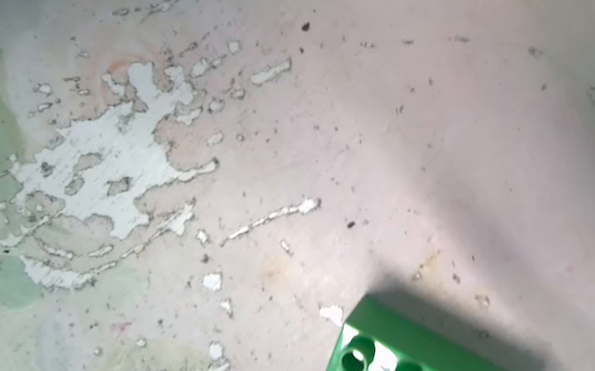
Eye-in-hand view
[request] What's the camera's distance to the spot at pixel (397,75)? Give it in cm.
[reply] 15.0
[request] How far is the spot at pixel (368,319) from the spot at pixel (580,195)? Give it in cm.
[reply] 7.7
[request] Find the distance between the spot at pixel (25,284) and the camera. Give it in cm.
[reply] 23.4
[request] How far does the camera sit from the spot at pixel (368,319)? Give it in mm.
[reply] 155
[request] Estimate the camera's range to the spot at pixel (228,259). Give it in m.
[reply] 0.189
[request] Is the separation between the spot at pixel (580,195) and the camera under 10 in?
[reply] Yes
